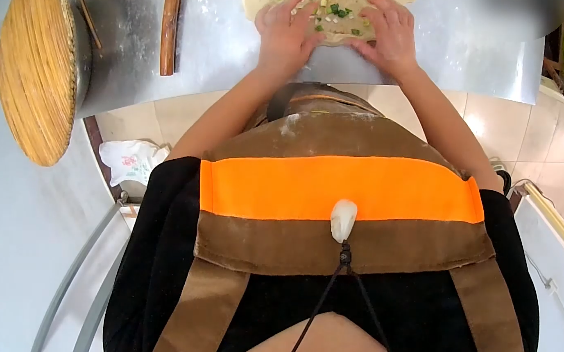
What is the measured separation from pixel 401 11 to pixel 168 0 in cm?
41.0

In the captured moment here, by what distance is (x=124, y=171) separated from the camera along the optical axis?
61.12 inches

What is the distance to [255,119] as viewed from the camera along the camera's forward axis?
340mm

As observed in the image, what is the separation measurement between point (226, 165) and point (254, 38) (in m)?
0.33

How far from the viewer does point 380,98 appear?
1.16 meters

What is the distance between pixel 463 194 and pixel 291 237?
15.4cm

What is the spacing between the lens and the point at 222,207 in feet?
0.59

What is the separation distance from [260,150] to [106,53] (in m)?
0.54

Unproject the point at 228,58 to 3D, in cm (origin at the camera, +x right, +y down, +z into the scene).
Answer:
(-10.8, -22.1, 43.7)

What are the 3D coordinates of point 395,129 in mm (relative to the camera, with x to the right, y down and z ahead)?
(105, -44, 215)

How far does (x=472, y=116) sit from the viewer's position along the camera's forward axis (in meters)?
1.13

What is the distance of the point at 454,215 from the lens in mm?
168

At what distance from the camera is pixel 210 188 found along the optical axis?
0.19m

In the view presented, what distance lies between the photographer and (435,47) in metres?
0.37

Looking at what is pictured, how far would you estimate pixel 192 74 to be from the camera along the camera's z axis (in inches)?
18.01

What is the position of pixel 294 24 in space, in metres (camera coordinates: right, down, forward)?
(0.012, -0.231, 0.334)
